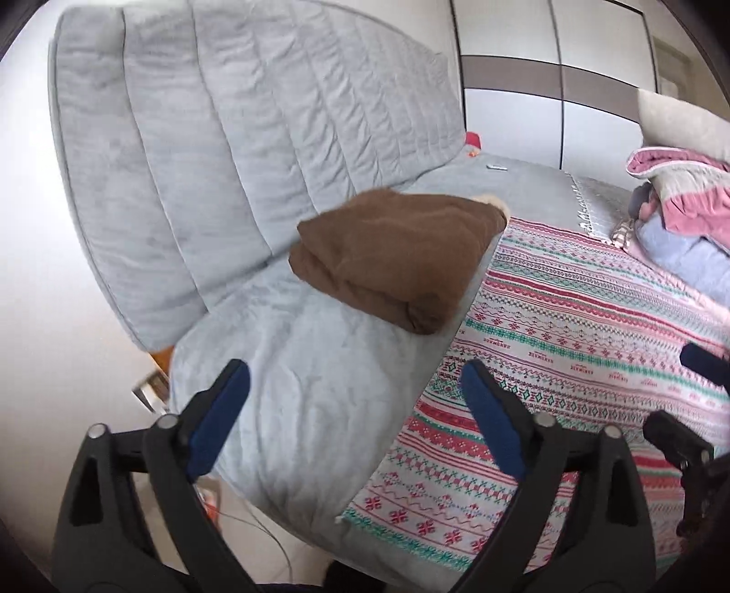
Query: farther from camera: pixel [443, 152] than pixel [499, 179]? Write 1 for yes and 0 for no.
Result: 1
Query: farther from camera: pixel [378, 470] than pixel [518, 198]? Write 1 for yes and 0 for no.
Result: 0
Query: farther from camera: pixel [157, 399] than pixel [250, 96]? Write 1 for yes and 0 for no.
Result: 1
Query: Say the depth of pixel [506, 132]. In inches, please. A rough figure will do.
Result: 65in
